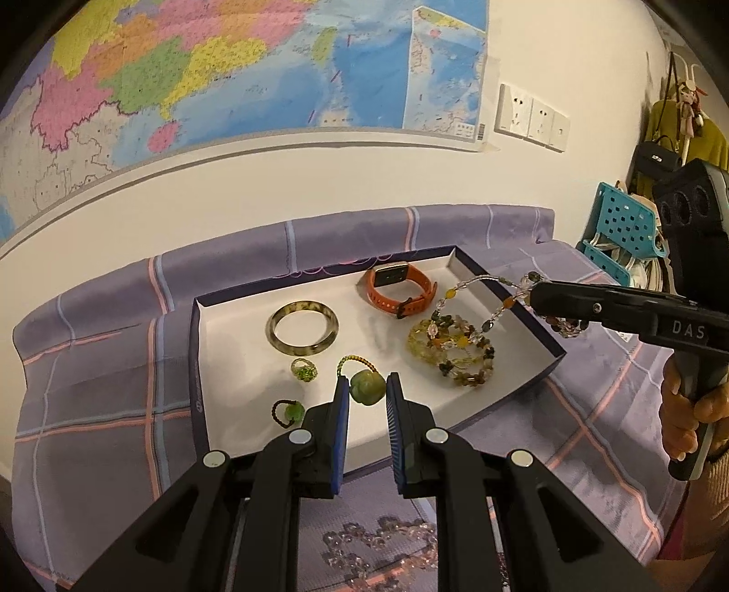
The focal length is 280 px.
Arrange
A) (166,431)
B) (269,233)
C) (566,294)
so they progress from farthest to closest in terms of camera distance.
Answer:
(269,233), (166,431), (566,294)

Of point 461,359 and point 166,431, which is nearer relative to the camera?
point 166,431

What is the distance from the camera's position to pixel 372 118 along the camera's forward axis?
0.892 feet

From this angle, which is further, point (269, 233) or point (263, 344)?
point (269, 233)

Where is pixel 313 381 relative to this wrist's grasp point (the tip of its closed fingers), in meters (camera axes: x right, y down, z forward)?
(-0.040, 0.018, 0.080)

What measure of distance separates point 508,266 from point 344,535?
0.374 metres

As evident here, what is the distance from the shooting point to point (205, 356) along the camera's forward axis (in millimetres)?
212

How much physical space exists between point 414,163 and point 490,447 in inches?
13.65

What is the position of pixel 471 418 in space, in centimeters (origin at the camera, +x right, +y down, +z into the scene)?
(7.2, 7.0, 17.0)

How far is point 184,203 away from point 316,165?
16.0 cm

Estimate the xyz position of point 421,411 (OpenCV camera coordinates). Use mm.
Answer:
(20, 34, 93)

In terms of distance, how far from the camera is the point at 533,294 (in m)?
0.135

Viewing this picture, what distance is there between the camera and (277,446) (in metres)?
0.074

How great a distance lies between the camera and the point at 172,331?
226 millimetres

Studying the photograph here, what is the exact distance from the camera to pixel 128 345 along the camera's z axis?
207 mm

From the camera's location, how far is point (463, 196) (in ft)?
1.339

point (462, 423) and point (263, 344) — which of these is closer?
point (462, 423)

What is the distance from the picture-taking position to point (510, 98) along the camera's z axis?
0.303 meters

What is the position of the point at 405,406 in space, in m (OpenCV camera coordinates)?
(0.015, 0.033, 0.096)

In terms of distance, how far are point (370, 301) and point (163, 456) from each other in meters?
0.236

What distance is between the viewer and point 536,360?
0.771 ft

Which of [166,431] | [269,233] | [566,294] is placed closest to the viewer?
[566,294]

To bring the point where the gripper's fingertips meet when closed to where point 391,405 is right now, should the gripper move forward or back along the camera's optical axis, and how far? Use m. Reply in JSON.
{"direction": "back", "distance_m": 0.031}

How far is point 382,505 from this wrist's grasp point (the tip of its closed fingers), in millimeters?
88

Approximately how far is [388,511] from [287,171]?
0.334 metres

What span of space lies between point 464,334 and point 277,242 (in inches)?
8.98

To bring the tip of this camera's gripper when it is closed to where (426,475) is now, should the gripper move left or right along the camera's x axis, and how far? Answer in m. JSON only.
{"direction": "right", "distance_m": 0.017}
